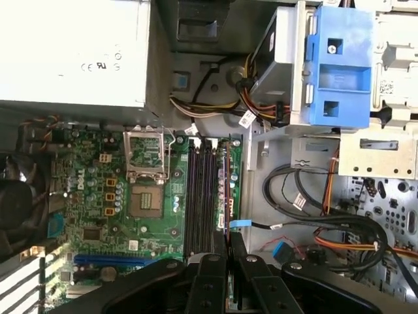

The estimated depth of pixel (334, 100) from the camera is 176 millimetres.
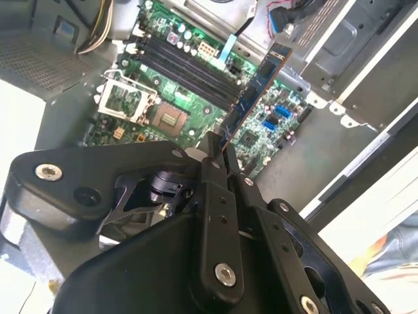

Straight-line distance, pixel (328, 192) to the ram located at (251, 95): 131 millimetres.
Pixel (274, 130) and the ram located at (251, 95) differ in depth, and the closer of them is the ram located at (251, 95).
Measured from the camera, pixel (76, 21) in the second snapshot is 303 millimetres away.
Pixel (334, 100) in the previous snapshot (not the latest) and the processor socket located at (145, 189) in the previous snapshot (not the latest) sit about 237 millimetres from each other.
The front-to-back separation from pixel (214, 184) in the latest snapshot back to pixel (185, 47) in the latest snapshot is 195 millimetres.
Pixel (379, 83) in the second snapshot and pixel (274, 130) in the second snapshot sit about 134 millimetres from each other.
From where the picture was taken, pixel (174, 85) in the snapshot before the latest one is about 334 millimetres away.
